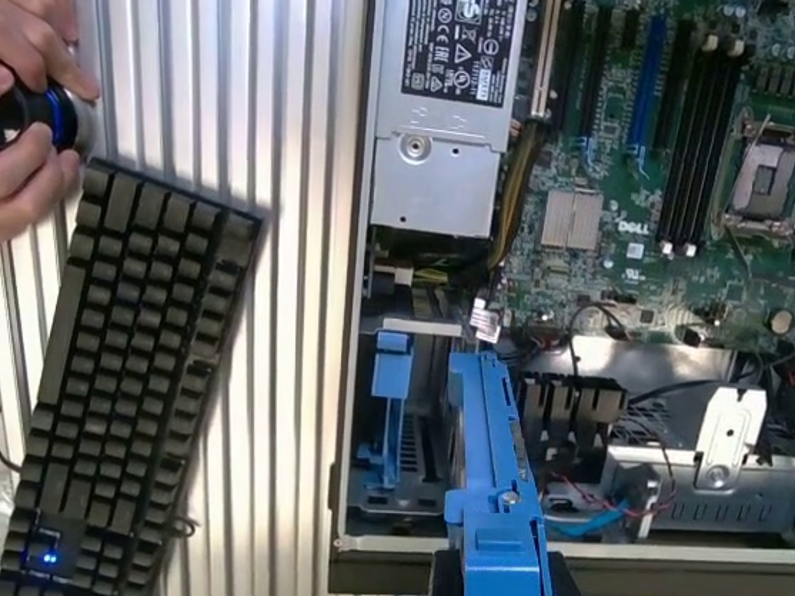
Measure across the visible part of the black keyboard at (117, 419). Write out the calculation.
Actual size ≈ 12.4 cm
Opposite edges: (37, 401), (196, 437)
Size in pixels = √((196 − 37)² + (437 − 401)²) = 163 px
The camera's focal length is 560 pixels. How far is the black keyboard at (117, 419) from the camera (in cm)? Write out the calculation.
Depth = focal length × actual size ÷ size in pixels = 560 × 12.4 ÷ 163 = 42.6 cm
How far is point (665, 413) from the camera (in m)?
0.483
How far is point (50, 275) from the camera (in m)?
0.451
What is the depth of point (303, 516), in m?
0.537
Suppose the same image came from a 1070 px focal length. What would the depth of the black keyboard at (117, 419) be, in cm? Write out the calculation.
Depth = focal length × actual size ÷ size in pixels = 1070 × 12.4 ÷ 163 = 81.4 cm
